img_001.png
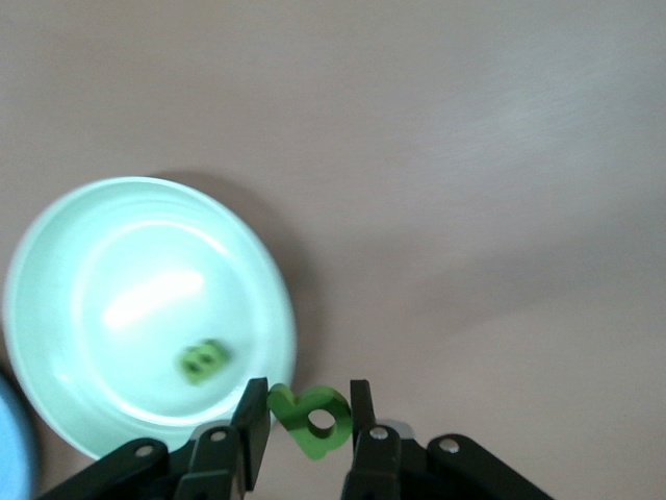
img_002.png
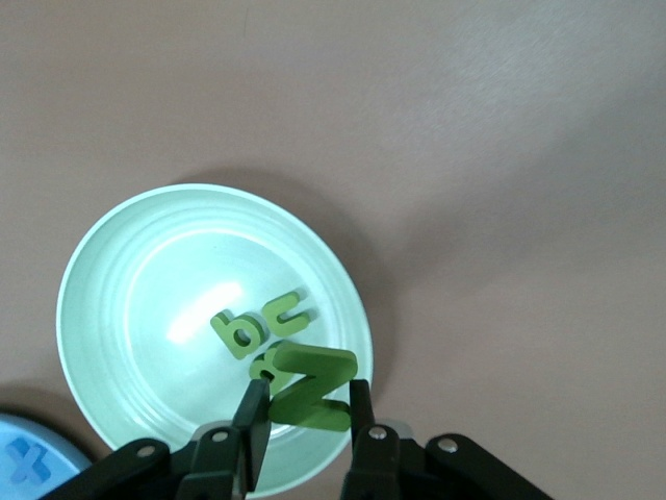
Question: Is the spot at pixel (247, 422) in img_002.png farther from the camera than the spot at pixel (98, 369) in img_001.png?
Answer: no

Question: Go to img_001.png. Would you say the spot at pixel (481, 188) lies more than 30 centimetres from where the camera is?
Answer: no

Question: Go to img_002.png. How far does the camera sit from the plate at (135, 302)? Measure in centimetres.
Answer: 26.4 centimetres

